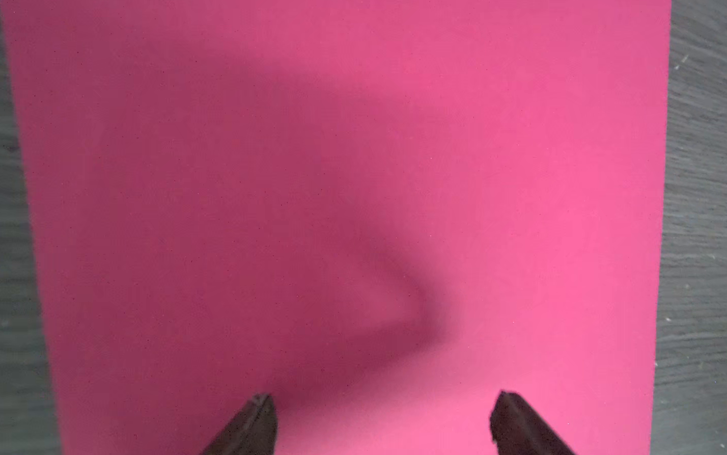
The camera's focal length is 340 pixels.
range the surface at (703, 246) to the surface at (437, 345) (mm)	139
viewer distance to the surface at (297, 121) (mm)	93
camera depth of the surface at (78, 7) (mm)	76
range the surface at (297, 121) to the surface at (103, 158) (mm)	45
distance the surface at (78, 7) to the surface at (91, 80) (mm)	14
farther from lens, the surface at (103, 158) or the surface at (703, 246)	surface at (703, 246)
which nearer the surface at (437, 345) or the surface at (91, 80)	surface at (91, 80)
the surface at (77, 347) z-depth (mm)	83
